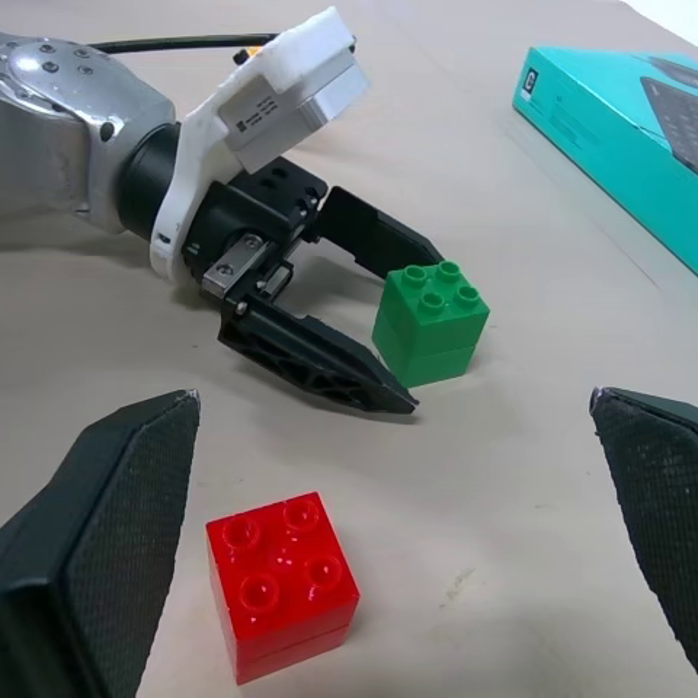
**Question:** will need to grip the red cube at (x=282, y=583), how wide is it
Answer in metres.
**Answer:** 0.031 metres

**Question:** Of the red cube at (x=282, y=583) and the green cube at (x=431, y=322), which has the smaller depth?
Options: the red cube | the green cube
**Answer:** the red cube

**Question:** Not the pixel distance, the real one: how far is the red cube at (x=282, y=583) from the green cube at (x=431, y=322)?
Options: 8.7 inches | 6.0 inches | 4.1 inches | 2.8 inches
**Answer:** 4.1 inches

